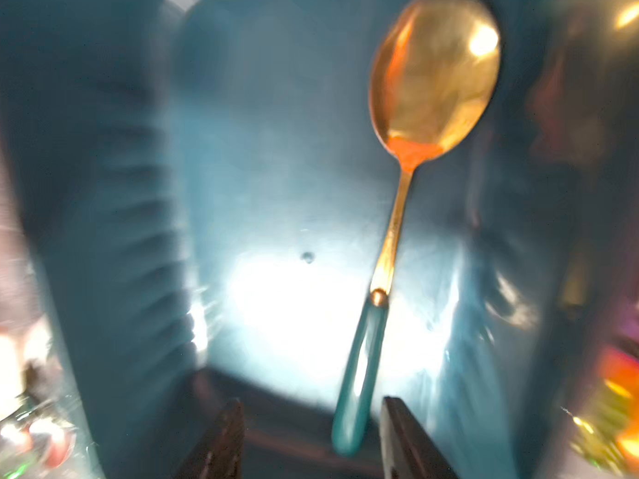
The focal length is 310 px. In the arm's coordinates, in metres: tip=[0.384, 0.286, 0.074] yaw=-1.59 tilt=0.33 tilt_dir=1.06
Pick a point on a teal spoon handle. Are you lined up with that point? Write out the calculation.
Teal spoon handle: pixel (361, 369)
Spot straight below the gripper: (350, 314)
Offset right in the picture ≈ 0.007 m
Offset up in the picture ≈ -0.026 m
Picture right, in the arm's axes = (cos(yaw), sin(yaw)) = (cos(-1.59), sin(-1.59)) = (-0.019, -1.000)
Picture up, in the arm's axes = (-sin(yaw), cos(yaw)) = (1.000, -0.019)
Move = offset right × picture right + offset up × picture up = 0.007 × (-0.019, -1.000) + (-0.026) × (1.000, -0.019) = (-0.026, -0.007) m
Goal = tip + move = (0.384, 0.286) + (-0.026, -0.007) = (0.358, 0.279) m
Length of the move = √((-0.026)² + (-0.007)²) = 0.027 m
Lined up (within 0.02 m)? 0.027 ≥ 0.02, so no
